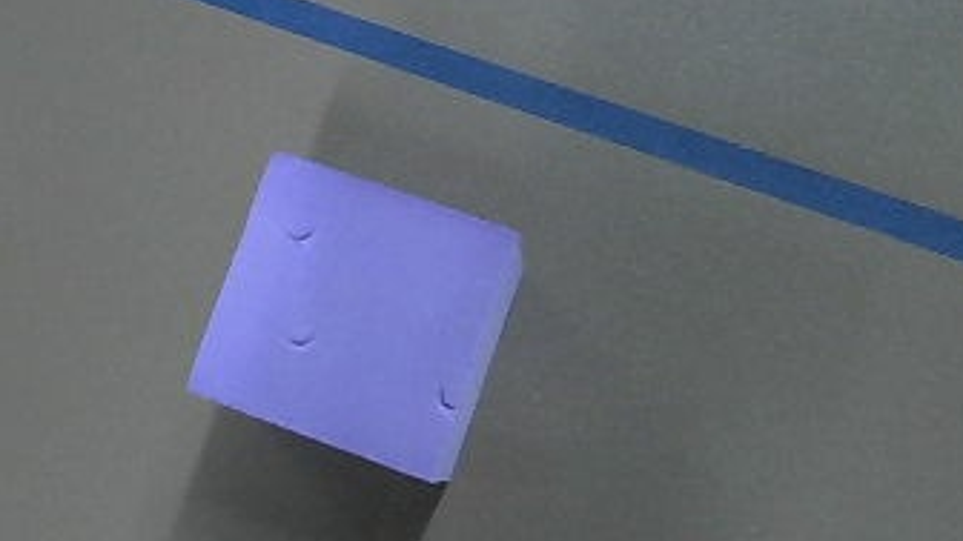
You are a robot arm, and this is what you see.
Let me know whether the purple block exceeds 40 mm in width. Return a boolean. true
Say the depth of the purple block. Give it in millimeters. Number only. 301
